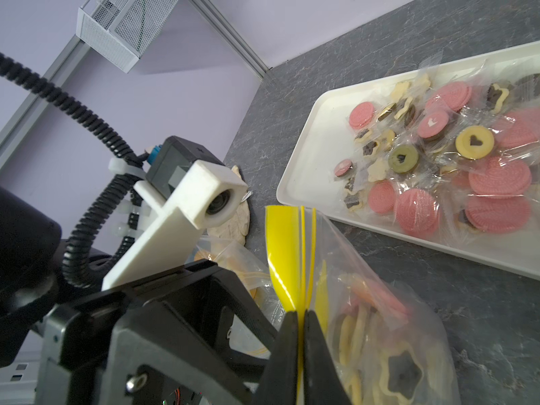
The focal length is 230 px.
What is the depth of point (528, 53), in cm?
24.3
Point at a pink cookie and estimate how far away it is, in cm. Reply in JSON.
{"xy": [502, 182], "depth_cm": 20.2}
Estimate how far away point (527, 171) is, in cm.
19.3
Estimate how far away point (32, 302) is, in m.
0.117
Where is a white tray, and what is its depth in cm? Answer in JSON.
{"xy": [519, 252], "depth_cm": 19.1}
